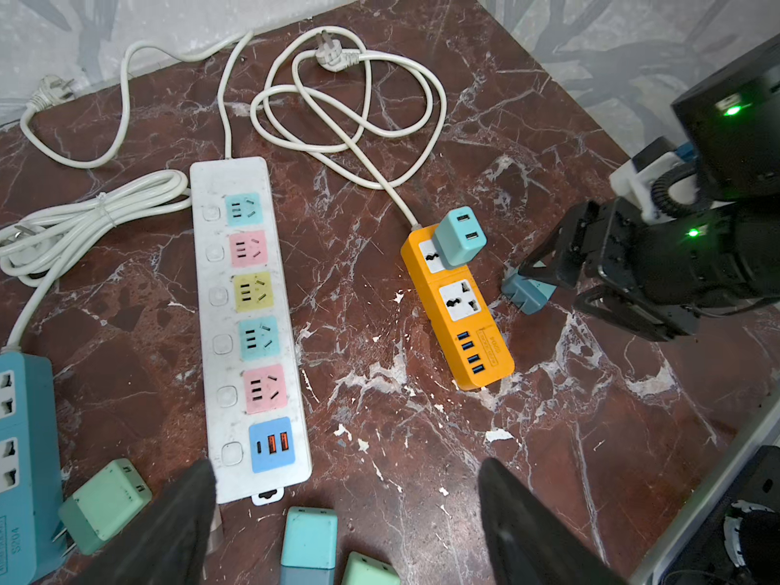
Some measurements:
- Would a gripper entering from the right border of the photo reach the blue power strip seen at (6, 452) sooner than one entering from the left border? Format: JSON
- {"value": "no"}
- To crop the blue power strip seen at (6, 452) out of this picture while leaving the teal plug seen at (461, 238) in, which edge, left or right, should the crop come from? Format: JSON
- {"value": "left"}
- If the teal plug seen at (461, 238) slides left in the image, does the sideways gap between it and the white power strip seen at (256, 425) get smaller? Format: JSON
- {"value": "yes"}
